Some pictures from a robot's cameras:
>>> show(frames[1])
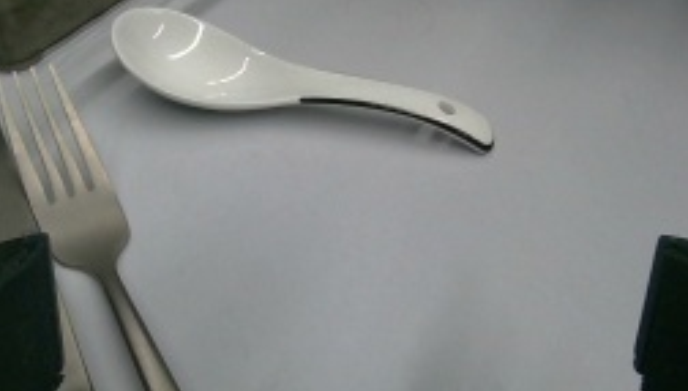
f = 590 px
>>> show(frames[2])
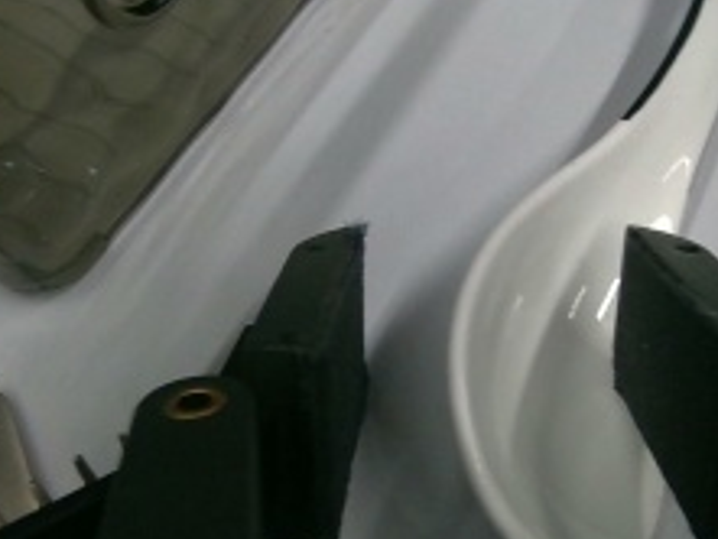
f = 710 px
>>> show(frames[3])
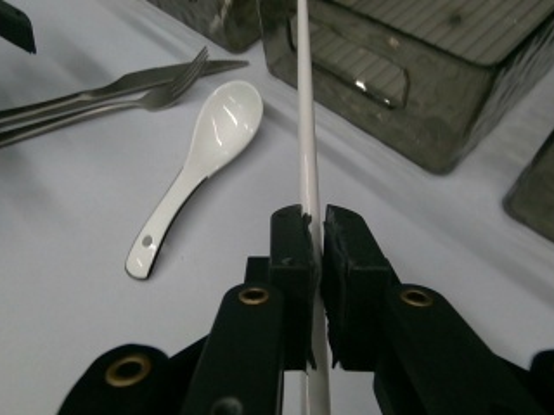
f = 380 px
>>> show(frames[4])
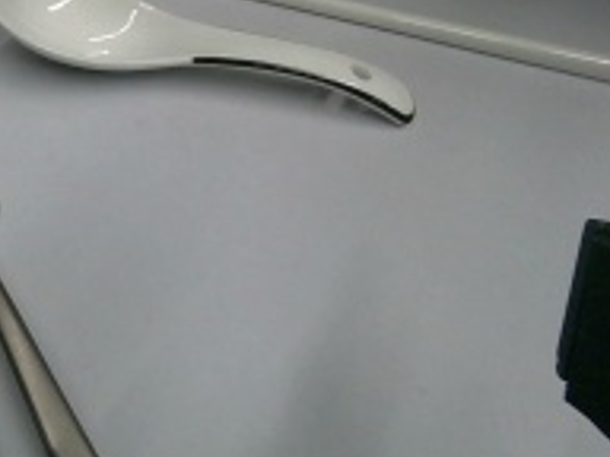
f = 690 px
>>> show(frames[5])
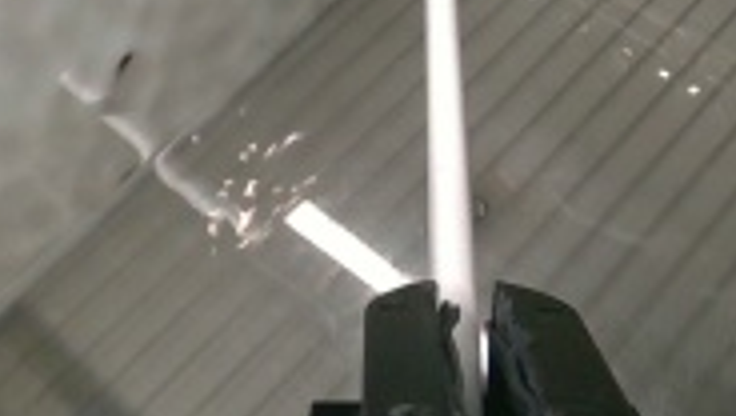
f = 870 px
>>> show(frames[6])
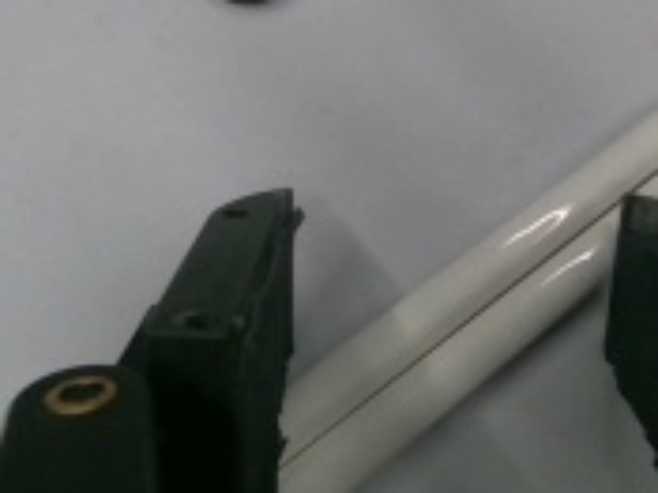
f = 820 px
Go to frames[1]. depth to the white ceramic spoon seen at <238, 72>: 0.22 metres.
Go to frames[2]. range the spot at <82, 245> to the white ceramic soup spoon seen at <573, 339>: 0.08 metres.
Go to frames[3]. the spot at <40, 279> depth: 0.21 metres.
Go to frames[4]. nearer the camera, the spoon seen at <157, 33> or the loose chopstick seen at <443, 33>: The spoon.
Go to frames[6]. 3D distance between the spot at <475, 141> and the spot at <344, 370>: 0.04 metres.
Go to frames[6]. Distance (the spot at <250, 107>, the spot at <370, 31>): 0.02 metres.
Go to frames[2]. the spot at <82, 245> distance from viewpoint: 0.12 metres.
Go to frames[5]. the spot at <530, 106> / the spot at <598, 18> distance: 0.03 metres.
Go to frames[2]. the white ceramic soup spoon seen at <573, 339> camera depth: 0.10 metres.
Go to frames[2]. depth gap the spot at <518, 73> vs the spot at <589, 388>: 0.04 metres.
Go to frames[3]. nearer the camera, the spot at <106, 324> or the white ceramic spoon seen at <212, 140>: The spot at <106, 324>.
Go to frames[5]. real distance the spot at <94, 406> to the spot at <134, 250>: 0.04 metres.
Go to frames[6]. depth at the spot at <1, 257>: 0.11 metres.
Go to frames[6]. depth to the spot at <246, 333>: 0.07 metres.
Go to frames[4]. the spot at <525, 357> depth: 0.18 metres.
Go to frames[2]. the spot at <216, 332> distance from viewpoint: 0.12 metres.
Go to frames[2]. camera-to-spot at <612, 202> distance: 0.11 metres.
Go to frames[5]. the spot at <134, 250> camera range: 0.22 metres.
